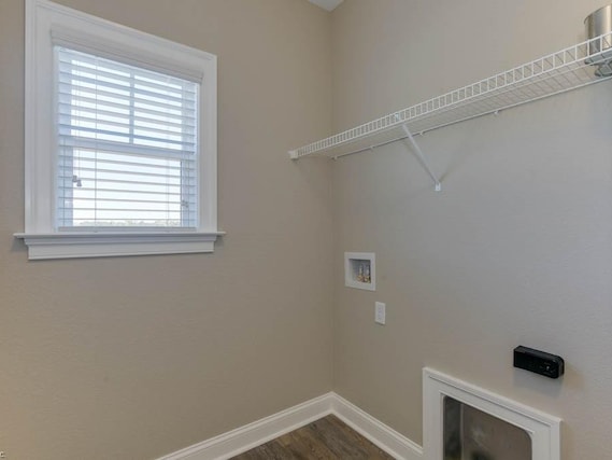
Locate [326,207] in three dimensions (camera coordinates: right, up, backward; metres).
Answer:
(0.15, 0.16, -2.32)

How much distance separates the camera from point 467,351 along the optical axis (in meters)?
1.53

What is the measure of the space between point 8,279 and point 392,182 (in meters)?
1.87

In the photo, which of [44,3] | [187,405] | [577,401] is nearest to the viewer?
[577,401]

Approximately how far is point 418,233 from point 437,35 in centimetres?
101

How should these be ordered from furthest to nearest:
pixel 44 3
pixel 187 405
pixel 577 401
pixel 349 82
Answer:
pixel 349 82
pixel 187 405
pixel 44 3
pixel 577 401

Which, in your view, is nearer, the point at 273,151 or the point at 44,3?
the point at 44,3

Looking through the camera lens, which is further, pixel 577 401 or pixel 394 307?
pixel 394 307

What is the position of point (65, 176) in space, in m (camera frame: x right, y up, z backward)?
(-1.09, 0.24, -1.50)

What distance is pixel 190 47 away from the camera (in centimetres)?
178

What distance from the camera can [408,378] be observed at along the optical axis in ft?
5.93

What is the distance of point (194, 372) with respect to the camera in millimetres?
1796

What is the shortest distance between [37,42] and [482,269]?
7.14 feet

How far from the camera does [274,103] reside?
2087 millimetres

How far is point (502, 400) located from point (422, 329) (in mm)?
458

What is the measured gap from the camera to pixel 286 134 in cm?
213

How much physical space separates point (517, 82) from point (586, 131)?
355mm

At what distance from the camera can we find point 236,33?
1936 millimetres

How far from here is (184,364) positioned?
177 cm

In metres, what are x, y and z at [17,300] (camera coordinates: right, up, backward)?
(-1.20, -0.29, -1.38)

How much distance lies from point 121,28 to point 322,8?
4.51ft

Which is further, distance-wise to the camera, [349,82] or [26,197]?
[349,82]

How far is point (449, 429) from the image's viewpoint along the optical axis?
1.64 meters
